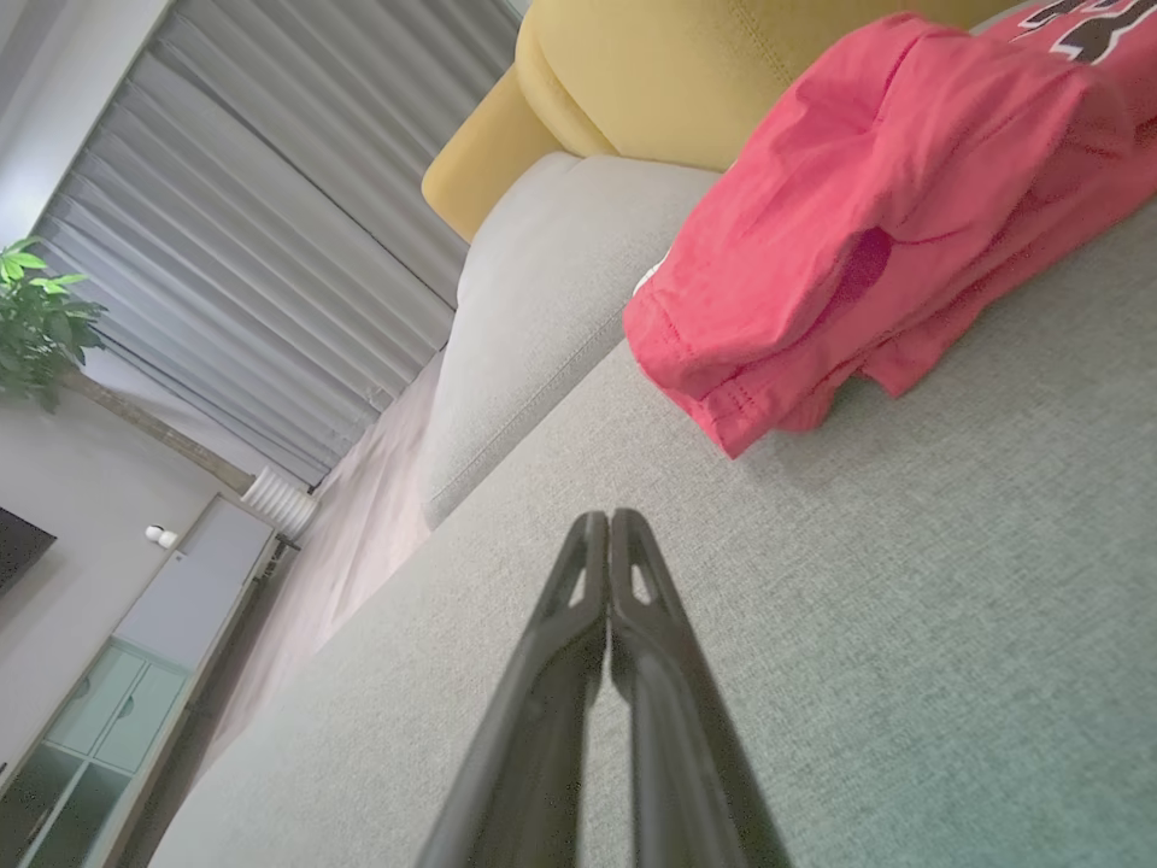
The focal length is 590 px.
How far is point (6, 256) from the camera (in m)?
2.72
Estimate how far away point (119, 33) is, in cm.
283.7
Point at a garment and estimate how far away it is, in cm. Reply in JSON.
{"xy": [891, 205], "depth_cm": 15.8}
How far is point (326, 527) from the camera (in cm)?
301.2
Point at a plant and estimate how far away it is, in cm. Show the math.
Location: (6, 320)
Endpoints: (4, 400), (6, 247)
Apparent size = √((6 − 4)² + (400 − 247)²) = 153 px
Actual size ≈ 73.8 cm
Distance = focal length × actual size ÷ apparent size = 590 × 73.8 ÷ 153 = 284.6 cm
